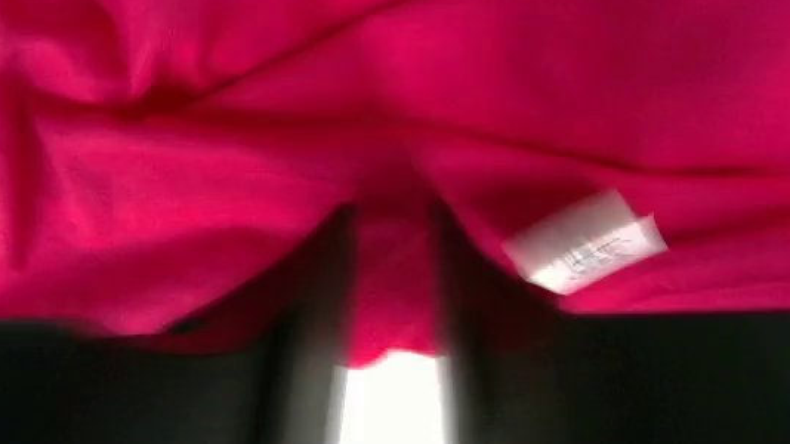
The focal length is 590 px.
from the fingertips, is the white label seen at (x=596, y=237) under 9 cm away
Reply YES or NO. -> YES.
